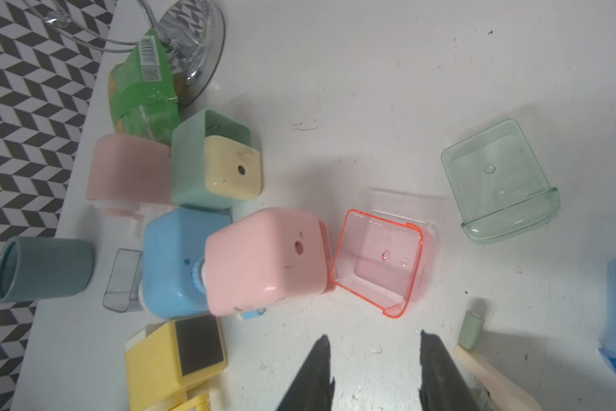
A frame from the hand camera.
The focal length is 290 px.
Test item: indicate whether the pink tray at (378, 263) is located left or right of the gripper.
right

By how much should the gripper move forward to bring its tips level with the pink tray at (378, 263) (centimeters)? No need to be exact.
10cm

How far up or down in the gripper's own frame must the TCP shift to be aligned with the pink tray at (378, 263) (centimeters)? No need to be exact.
6cm down

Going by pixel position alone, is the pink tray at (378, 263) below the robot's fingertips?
no

